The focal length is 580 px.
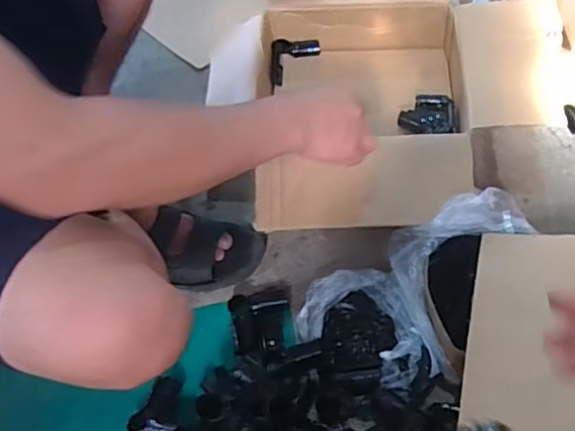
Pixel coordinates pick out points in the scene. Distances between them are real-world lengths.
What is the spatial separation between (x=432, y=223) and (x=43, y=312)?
0.482 meters

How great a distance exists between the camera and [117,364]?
488mm

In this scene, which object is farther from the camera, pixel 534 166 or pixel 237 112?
pixel 534 166

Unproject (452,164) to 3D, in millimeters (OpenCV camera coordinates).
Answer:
(231, -71, 787)

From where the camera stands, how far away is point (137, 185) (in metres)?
0.512

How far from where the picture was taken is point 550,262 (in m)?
0.689

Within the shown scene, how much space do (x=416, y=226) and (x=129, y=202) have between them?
1.332 ft

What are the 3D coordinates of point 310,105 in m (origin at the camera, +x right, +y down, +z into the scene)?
(0.028, -0.117, 0.633)

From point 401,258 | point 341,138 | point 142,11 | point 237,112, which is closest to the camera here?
point 237,112

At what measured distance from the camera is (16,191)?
46.9 centimetres

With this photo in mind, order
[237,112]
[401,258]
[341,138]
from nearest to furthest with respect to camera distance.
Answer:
[237,112] → [341,138] → [401,258]

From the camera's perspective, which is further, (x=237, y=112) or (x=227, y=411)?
(x=227, y=411)

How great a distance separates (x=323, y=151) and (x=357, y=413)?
0.338 metres

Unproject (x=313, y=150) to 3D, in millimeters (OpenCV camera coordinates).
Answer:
(32, -72, 655)

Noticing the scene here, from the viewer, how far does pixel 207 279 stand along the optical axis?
857 mm

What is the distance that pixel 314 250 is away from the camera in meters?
0.889

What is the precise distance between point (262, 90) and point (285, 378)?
476mm

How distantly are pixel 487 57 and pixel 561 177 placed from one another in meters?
0.234

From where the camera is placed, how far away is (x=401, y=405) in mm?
714

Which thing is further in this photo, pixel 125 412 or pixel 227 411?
pixel 125 412

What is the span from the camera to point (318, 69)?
104.6cm

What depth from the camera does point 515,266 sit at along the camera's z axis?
70.4 centimetres

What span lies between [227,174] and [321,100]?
145mm
